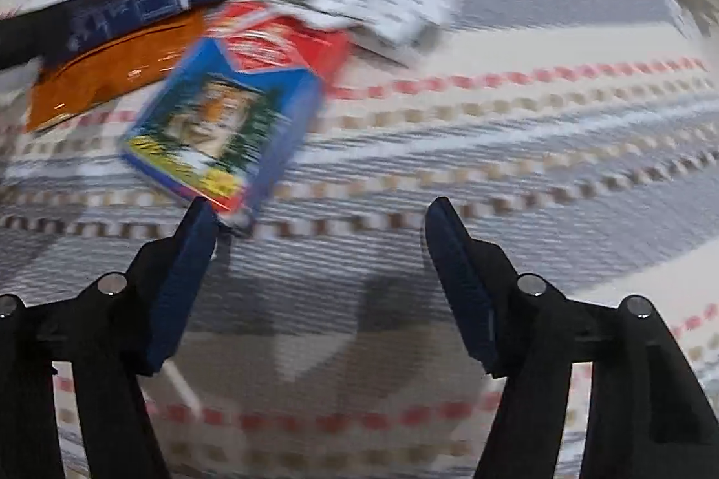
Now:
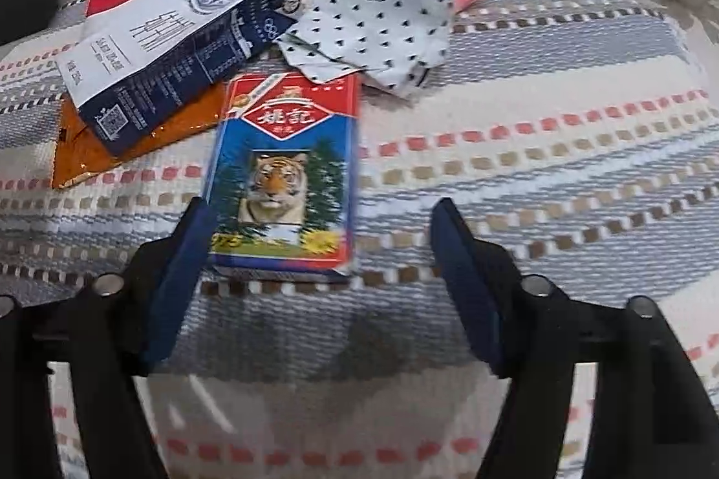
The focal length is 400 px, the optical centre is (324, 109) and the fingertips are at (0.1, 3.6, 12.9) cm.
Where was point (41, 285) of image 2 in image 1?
[11, 233]
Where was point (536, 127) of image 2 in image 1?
[530, 78]
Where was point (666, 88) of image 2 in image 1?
[662, 54]
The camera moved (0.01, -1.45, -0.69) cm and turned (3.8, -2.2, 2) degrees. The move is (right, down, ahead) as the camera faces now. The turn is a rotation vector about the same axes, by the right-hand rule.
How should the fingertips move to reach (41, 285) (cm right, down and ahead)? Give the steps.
Match in image 1: (11, 233)
Lens distortion: too large to triangulate
Depth ≈ 14.4 cm
Right of the camera ≈ -13.8 cm
Down from the camera ≈ 8.6 cm
Offset = (right, down, depth) − fingertips = (-13.8, 8.6, 14.4) − (0.1, 3.6, 12.9) = (-13.9, 5.0, 1.5) cm
Between the fingers? no
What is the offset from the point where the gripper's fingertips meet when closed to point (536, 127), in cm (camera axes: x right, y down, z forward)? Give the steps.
Match in image 1: (530, 78)
Lens distortion: too large to triangulate
Depth ≈ 16.1 cm
Right of the camera ≈ 9.5 cm
Down from the camera ≈ 0.8 cm
Offset = (right, down, depth) − fingertips = (9.5, 0.8, 16.1) − (0.1, 3.6, 12.9) = (9.4, -2.8, 3.2) cm
Between the fingers? no
